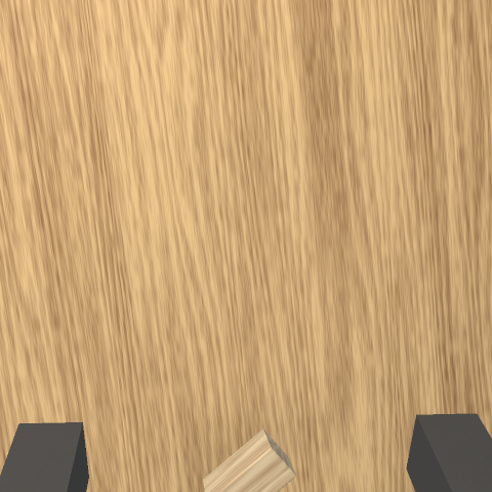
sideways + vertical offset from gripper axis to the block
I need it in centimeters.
2.2 centimeters right and 21.7 centimeters down

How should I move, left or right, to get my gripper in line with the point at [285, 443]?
Right

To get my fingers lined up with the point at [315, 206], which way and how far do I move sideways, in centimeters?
6.8 centimeters right

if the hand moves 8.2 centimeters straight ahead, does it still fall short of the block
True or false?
True

